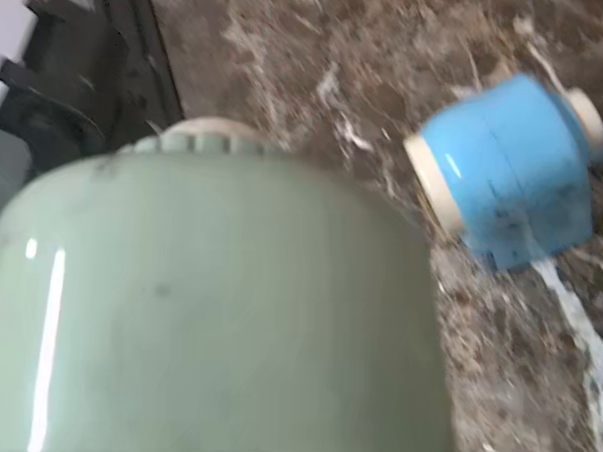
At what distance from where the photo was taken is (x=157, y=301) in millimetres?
61

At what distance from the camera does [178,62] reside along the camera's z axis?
51.1 cm

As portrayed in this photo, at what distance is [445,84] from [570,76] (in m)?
0.068

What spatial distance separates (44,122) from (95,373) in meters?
0.320

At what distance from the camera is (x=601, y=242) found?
34.6 centimetres

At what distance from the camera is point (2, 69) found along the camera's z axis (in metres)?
0.318

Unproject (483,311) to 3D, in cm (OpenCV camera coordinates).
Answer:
(8.9, 3.7, 35.2)

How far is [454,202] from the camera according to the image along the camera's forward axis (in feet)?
0.979

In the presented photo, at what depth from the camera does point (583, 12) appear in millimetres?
397

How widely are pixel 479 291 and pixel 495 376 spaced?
40mm

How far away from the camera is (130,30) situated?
54.7 centimetres

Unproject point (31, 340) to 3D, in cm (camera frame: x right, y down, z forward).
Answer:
(-2.8, 1.1, 6.3)

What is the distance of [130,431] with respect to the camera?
2.28 inches

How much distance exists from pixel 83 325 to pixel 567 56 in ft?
1.268

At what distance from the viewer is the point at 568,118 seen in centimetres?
29.1

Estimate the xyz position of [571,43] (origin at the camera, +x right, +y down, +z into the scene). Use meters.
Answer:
(0.157, -0.104, 0.392)
